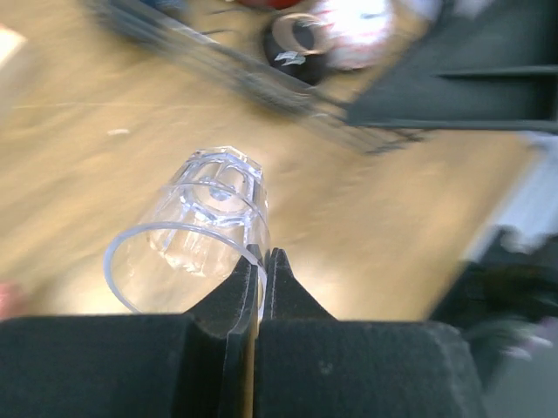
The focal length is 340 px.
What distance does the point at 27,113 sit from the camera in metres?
0.35

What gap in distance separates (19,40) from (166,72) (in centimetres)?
13.8

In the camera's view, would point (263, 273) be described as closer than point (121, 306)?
Yes

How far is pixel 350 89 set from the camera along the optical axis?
475mm

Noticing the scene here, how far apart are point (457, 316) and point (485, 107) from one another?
372mm

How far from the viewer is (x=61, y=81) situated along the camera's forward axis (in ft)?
1.19

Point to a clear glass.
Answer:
(193,228)

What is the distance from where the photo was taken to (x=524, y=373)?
1.511 ft

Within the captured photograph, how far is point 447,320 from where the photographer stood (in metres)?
0.44

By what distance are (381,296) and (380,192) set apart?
0.14m

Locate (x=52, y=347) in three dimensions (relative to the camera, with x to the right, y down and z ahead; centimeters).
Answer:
(-2.2, 1.3, 3.2)

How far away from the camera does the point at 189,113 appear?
398mm

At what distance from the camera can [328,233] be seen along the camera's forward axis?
0.42 meters

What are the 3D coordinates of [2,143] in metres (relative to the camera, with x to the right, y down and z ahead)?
(-0.275, -0.069, 0.333)

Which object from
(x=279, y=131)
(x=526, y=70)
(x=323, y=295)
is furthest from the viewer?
(x=279, y=131)

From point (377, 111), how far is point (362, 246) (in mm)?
296

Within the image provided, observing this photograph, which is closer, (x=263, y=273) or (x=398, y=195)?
(x=263, y=273)

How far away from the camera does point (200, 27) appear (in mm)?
427
